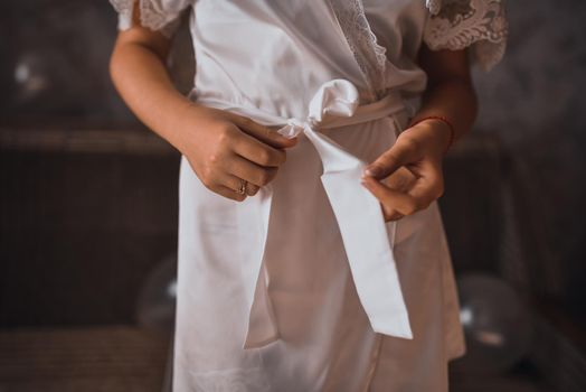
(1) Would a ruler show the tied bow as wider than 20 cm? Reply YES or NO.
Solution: NO.
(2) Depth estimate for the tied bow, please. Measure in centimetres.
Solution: About 112.7 cm.
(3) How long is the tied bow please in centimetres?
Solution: About 30.2 cm.
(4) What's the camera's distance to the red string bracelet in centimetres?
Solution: About 122.0 cm.
